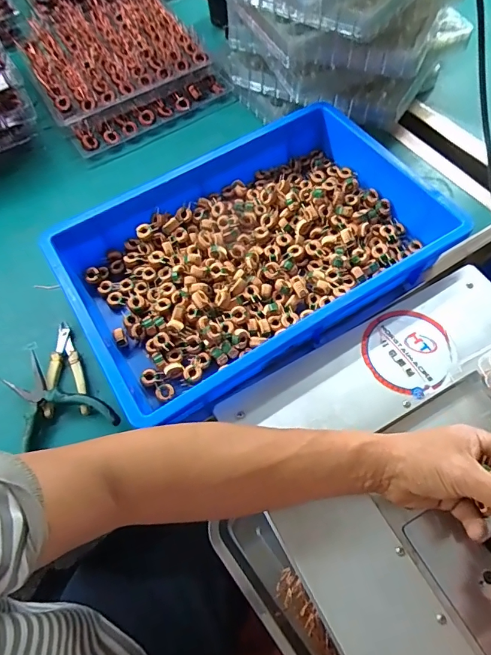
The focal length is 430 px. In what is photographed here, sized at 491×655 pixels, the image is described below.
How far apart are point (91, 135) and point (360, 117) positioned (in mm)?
424

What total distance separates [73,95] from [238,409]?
0.589m

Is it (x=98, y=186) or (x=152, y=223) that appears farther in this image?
(x=98, y=186)

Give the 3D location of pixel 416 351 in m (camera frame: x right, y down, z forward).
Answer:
(0.184, 0.026, 0.458)

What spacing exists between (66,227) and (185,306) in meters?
0.177

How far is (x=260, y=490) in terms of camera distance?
1.195ft

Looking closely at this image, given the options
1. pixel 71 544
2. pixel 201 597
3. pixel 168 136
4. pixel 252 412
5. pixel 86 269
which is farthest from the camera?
pixel 168 136

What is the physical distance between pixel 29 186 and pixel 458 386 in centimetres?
66.8

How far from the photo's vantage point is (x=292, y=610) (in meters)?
0.487

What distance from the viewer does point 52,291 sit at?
1.837ft

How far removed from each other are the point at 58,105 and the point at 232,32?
29.8 centimetres

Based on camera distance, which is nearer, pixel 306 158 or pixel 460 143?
pixel 306 158

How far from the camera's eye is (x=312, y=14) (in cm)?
53.3

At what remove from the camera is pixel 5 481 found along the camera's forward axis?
0.287 meters

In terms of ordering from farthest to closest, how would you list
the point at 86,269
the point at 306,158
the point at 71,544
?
the point at 306,158 > the point at 86,269 > the point at 71,544

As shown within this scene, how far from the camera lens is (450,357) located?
450 mm

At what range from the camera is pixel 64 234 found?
0.527m

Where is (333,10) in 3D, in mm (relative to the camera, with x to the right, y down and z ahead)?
(111, -403, 540)

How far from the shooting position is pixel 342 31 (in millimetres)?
542

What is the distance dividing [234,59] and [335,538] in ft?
2.354

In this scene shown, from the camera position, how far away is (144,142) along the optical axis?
2.298 feet

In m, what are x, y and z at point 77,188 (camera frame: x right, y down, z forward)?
(-0.265, -0.219, 0.671)
